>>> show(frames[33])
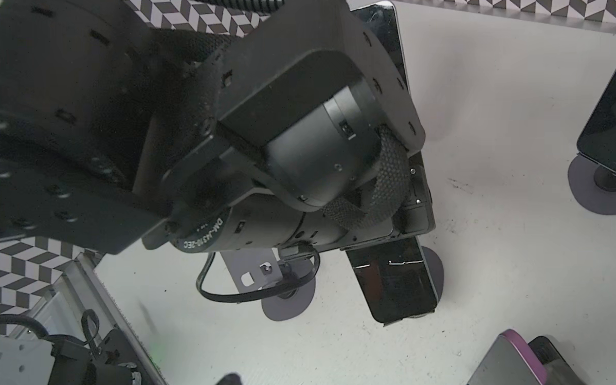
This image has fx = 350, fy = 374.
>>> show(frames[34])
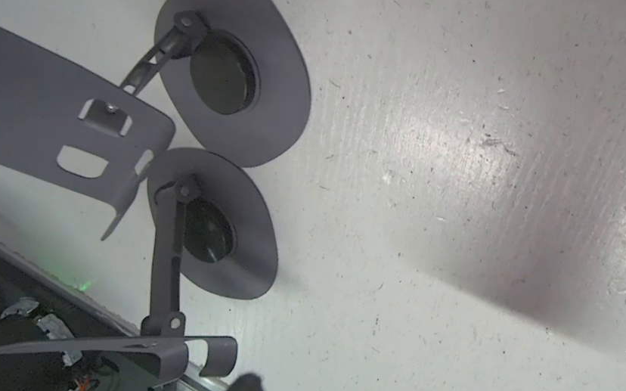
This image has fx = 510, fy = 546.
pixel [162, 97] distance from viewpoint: 28.0 cm
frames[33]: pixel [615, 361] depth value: 25.6 cm
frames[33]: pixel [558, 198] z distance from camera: 34.2 cm
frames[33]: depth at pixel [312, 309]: 44.6 cm
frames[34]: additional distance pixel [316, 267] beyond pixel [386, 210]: 3.9 cm
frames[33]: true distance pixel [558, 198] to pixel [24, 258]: 85.2 cm
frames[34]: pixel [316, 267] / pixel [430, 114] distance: 10.4 cm
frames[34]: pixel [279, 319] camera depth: 30.0 cm
